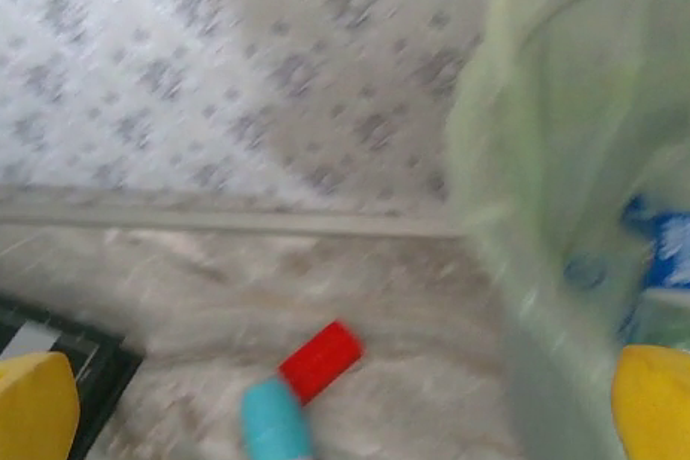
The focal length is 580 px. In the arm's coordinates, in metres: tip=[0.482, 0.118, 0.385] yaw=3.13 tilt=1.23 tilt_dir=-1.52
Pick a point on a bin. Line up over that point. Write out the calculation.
Bin: at (605, 143)
Going straight down, the gripper lands: below the image
Offset right in the image ≈ 0.130 m
Offset up in the image ≈ 0.208 m
Image right, in the arm's axes = (cos(yaw), sin(yaw)) = (cos(3.13), sin(3.13)) = (-1.000, 0.012)
Image up, in the arm's axes = (-sin(yaw), cos(yaw)) = (-0.012, -1.000)
Move = offset right × image right + offset up × image up = 0.130 × (-1.000, 0.012) + 0.208 × (-0.012, -1.000) = (-0.132, -0.206) m
New position = tip + move = (0.482, 0.118) + (-0.132, -0.206) = (0.350, -0.088) m
Length of the move = √((-0.132)² + (-0.206)²) = 0.245 m
Lined up to begin with (within 0.02 m)? 0.245 ≥ 0.02, so no
